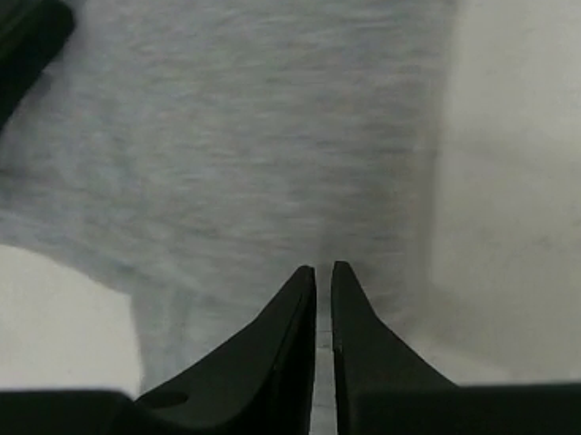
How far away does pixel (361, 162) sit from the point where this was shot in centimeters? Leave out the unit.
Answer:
18.2
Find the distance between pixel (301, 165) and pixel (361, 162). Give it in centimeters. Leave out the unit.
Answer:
2.0
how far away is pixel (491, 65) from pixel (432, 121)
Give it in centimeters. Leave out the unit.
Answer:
2.2
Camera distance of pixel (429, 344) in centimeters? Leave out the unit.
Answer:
17.6
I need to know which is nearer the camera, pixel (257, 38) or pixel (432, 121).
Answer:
pixel (432, 121)
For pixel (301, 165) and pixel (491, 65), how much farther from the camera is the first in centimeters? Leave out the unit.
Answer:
3.4
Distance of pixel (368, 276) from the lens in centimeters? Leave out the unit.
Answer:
18.3
